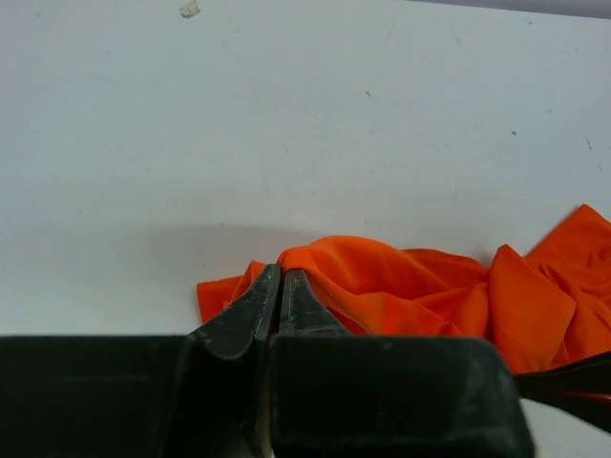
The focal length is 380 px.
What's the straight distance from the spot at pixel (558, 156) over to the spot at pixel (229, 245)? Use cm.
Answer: Around 45.3 cm.
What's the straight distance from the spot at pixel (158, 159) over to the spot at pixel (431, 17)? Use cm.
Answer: Around 44.4 cm.
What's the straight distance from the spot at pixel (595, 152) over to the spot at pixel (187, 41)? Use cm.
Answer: Around 57.4 cm.
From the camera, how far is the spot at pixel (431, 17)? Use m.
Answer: Around 0.549 m.
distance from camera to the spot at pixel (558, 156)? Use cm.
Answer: Around 50.3 cm.
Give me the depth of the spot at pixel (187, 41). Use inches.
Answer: Around 19.3 in.
